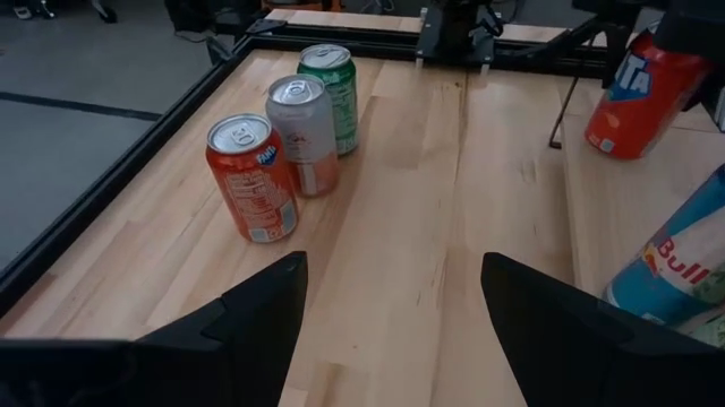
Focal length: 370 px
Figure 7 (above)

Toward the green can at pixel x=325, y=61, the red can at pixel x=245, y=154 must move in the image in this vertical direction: up.
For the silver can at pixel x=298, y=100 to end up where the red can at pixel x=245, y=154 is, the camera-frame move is 3cm left, 6cm down and 4cm back.
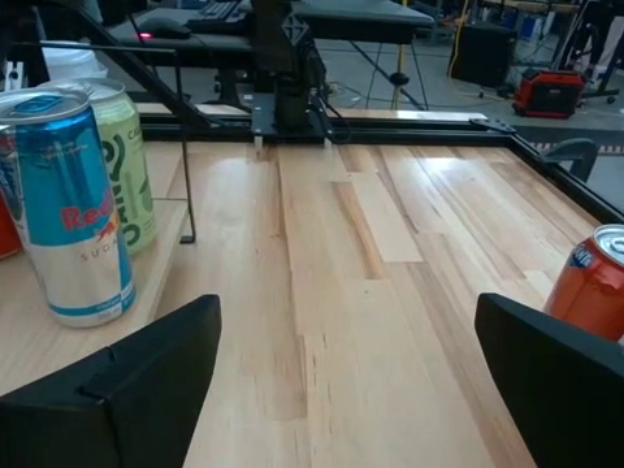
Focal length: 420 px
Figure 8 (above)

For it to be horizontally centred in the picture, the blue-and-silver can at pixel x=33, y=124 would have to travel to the right.
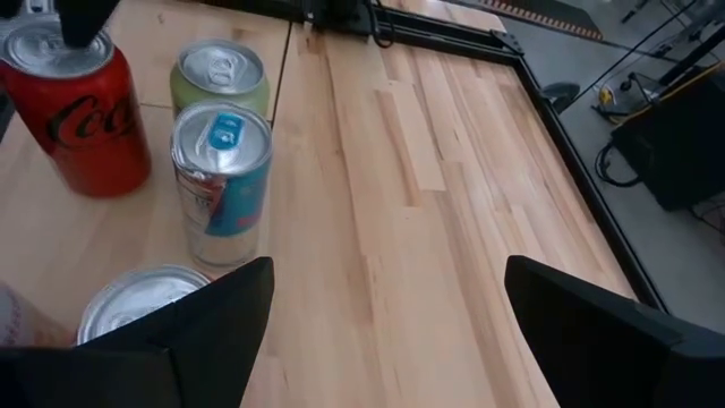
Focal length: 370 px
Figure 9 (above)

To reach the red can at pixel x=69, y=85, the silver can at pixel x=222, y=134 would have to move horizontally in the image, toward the left.
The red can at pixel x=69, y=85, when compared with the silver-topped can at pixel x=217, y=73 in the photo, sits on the left.
